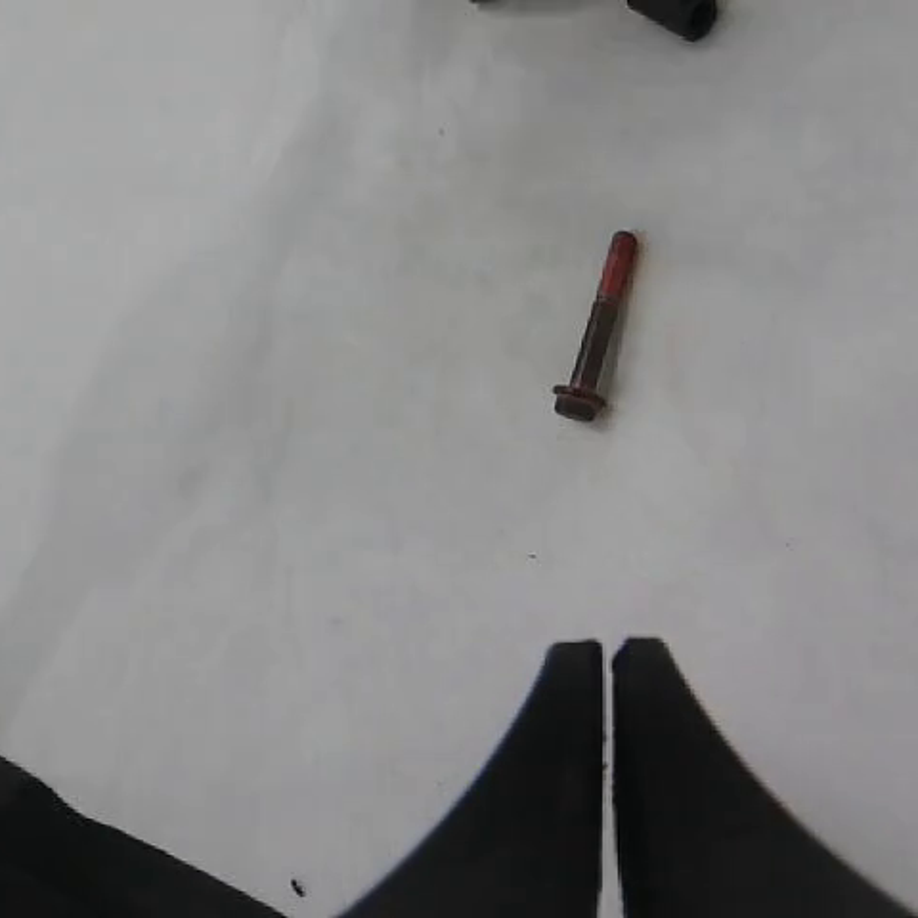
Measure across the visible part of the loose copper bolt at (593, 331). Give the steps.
Physical size ≈ 7.0 cm
Endpoints: (575, 417), (614, 236)
Size in pixels = √((614 − 575)² + (417 − 236)²) = 185 px
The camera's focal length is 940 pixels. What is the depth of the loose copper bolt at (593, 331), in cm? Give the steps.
Distance = focal length × physical size / size in pixels = 940 × 7.0 / 185 = 35.6 cm
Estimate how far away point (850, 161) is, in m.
0.32
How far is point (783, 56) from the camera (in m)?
0.34
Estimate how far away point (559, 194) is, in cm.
37.8
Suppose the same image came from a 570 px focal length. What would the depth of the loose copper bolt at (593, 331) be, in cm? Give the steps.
Distance = focal length × physical size / size in pixels = 570 × 7.0 / 185 = 21.6 cm
